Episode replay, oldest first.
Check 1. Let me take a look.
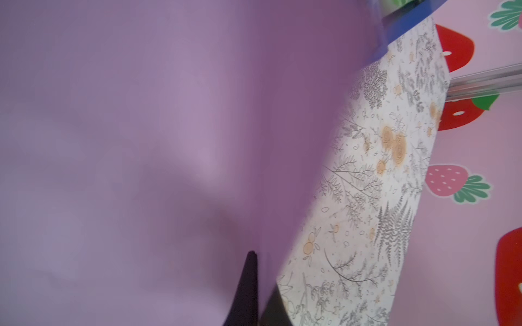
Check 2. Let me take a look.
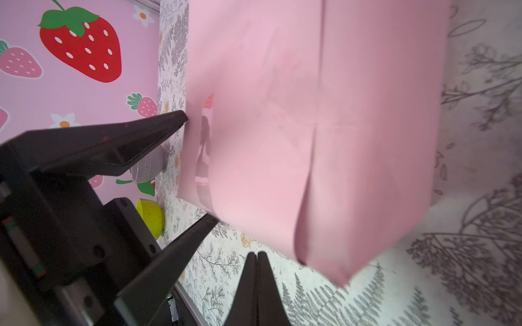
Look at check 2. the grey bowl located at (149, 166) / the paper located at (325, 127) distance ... 465 mm
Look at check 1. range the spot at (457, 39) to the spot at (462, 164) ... 222 mm
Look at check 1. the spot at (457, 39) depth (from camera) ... 342 mm
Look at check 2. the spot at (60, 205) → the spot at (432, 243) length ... 187 mm
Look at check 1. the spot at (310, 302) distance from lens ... 183 mm
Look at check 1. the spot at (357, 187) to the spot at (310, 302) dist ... 126 mm
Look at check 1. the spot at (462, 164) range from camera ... 352 mm
